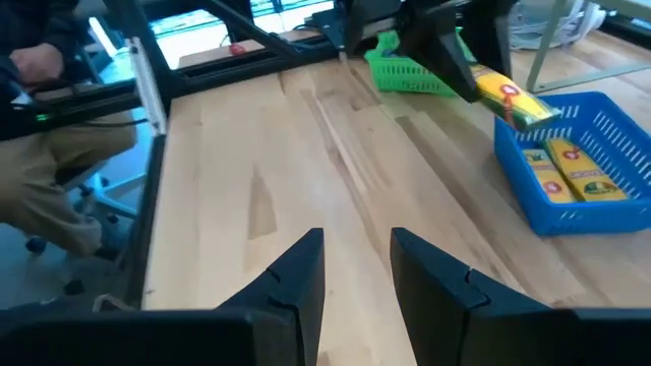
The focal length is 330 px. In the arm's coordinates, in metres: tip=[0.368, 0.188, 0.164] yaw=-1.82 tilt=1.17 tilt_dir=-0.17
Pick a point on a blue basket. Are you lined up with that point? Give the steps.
Blue basket: pixel (595, 125)
Where the gripper would land if it went straight down: below the picture
Gap right in the picture ≈ 0.239 m
Gap up in the picture ≈ 0.220 m
Picture right, in the arm's axes = (cos(yaw), sin(yaw)) = (cos(-1.82), sin(-1.82)) = (-0.247, -0.969)
Picture up, in the arm's axes = (-sin(yaw), cos(yaw)) = (0.969, -0.247)
Move = gap right × picture right + gap up × picture up = 0.239 × (-0.247, -0.969) + 0.220 × (0.969, -0.247) = (0.154, -0.286) m
Target = tip + move = (0.368, 0.188) + (0.154, -0.286) = (0.522, -0.098) m
Distance to move = √(0.154² + (-0.286)²) = 0.325 m
Lined up (within 0.02 m)? 0.325 ≥ 0.02, so no
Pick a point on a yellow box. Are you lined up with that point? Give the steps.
Yellow box: pixel (593, 186)
Where the gripper would land if it went straight down: below the picture
Gap right in the picture ≈ 0.204 m
Gap up in the picture ≈ 0.150 m
Picture right, in the arm's axes = (cos(yaw), sin(yaw)) = (cos(-1.82), sin(-1.82)) = (-0.247, -0.969)
Picture up, in the arm's axes = (-sin(yaw), cos(yaw)) = (0.969, -0.247)
Move = gap right × picture right + gap up × picture up = 0.204 × (-0.247, -0.969) + 0.150 × (0.969, -0.247) = (0.095, -0.235) m
Target = tip + move = (0.368, 0.188) + (0.095, -0.235) = (0.463, -0.047) m
Distance to move = √(0.095² + (-0.235)²) = 0.253 m
Lined up (within 0.02 m)? 0.253 ≥ 0.02, so no
